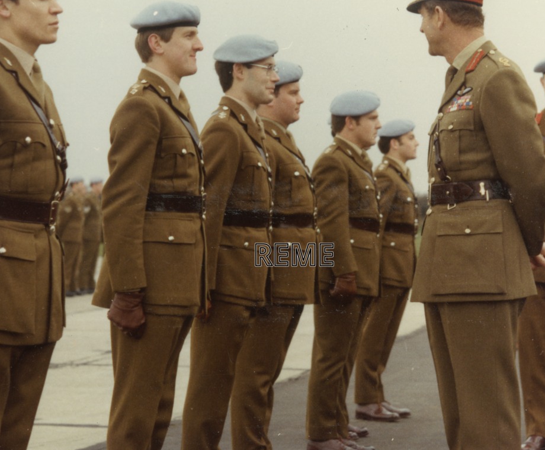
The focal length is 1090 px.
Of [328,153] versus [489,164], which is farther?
[328,153]

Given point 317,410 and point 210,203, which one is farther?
point 317,410

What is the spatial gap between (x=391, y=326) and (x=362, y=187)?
144cm

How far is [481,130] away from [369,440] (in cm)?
346

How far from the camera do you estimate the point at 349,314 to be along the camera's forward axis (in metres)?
6.91

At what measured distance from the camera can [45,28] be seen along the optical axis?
3.88 m

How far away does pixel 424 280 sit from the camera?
174 inches

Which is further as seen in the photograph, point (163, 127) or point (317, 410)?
point (317, 410)

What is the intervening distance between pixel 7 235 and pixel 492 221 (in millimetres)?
1832

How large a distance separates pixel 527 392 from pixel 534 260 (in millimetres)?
2475

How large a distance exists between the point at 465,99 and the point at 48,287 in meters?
1.77

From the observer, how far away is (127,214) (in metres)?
4.32

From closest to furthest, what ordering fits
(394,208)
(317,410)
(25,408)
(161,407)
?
(25,408)
(161,407)
(317,410)
(394,208)

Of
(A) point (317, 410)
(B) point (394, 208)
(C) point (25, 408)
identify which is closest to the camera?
(C) point (25, 408)

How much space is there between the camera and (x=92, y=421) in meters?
7.55

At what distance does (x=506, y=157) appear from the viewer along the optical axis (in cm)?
416

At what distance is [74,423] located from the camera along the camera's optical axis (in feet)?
24.5

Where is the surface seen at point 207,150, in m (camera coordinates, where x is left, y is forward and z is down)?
(0.32, 5.32, -0.36)

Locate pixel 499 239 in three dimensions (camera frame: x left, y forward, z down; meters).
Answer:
(-0.88, 4.25, 0.06)

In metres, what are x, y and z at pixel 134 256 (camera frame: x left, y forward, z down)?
(0.54, 4.31, 0.12)

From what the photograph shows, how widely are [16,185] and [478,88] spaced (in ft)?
5.87

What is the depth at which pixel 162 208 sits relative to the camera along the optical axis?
4462 mm

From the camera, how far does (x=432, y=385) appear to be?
31.7 ft
